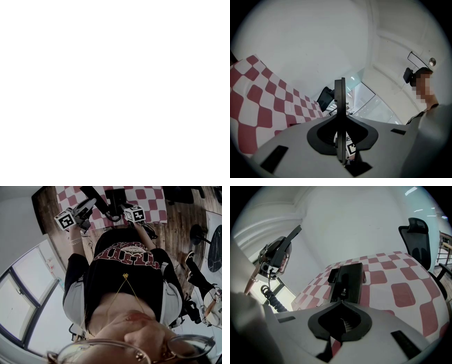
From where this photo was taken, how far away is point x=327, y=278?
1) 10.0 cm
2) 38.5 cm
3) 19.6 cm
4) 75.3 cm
2
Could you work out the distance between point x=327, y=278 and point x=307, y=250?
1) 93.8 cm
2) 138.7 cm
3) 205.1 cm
2
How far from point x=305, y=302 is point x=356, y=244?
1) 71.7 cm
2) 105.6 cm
2
